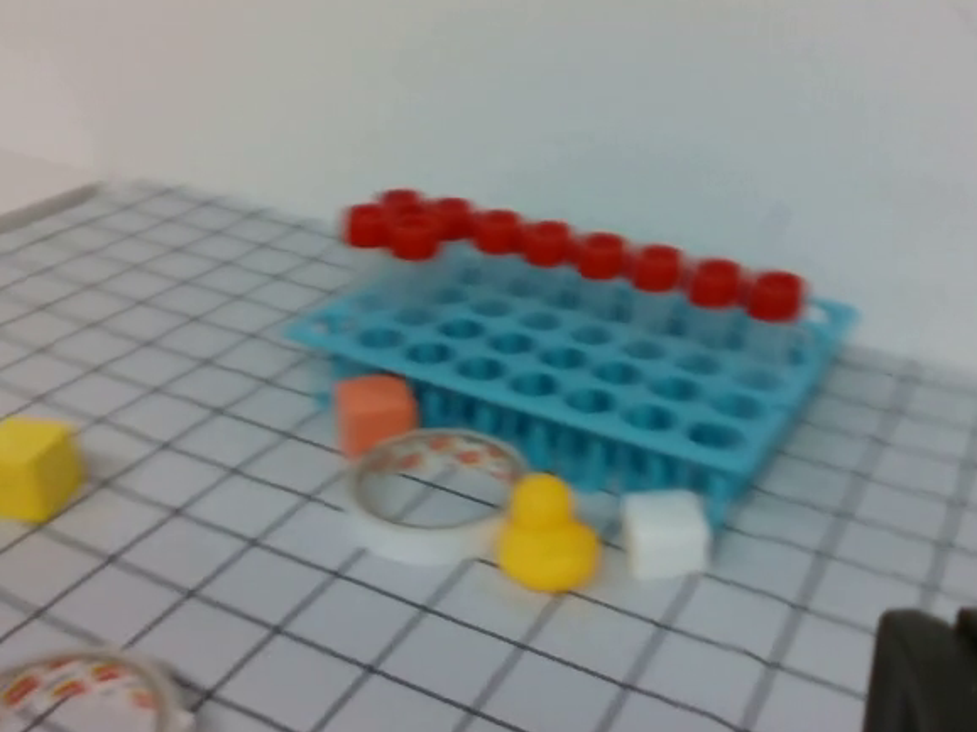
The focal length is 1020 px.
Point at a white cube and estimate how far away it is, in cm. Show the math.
Position in the image: (666, 531)
Edge pixels: (662, 490), (670, 576)
Span in pixels = √((670 − 662)² + (576 − 490)²) = 86 px
Actual span ≈ 3.7 cm
Distance from the camera = focal length × actual span ÷ span in pixels = 1020 × 3.7 ÷ 86 = 43.9 cm
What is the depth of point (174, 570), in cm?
43.6
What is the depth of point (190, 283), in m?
0.668
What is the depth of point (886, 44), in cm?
53.8
